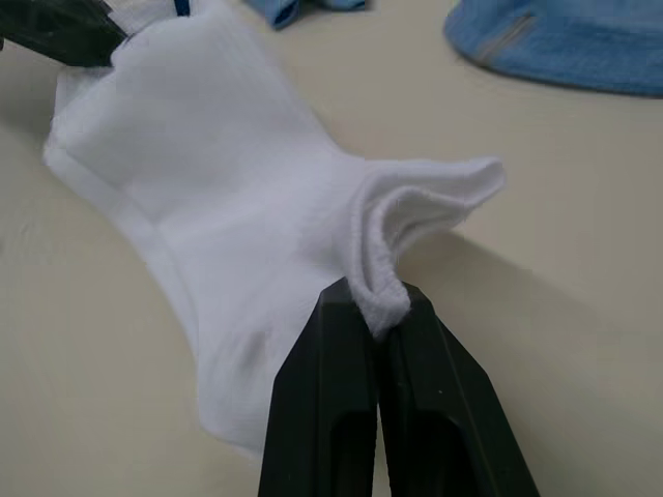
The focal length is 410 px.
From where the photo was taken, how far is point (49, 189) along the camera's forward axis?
186 millimetres

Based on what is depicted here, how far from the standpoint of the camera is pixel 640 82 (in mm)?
166

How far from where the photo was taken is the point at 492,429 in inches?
2.29

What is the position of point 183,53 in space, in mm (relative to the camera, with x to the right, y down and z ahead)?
(-61, -79, 165)

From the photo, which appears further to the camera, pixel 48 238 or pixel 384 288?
pixel 48 238

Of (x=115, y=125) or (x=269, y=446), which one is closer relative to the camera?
(x=269, y=446)

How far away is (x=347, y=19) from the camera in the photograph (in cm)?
23.0

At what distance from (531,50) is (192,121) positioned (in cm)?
15.6

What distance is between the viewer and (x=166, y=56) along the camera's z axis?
16.4 centimetres

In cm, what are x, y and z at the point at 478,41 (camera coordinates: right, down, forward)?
(6.9, -9.7, 19.1)

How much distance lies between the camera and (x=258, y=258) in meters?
0.13

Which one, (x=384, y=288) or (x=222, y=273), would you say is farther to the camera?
(x=222, y=273)

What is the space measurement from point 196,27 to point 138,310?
0.12 metres

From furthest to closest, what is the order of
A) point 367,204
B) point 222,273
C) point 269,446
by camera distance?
point 222,273
point 367,204
point 269,446

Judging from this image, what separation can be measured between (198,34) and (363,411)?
16.7cm

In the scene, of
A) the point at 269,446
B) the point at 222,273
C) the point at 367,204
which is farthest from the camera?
the point at 222,273

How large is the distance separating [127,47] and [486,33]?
0.16 m

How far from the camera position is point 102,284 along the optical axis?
15.7 cm

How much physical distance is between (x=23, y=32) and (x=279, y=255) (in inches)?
5.37

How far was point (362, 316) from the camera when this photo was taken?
0.07 meters

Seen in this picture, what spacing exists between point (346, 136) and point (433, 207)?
3.76 inches

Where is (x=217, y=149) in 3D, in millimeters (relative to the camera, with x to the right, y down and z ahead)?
(-47, -39, 165)

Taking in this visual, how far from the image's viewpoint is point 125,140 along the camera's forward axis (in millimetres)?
168
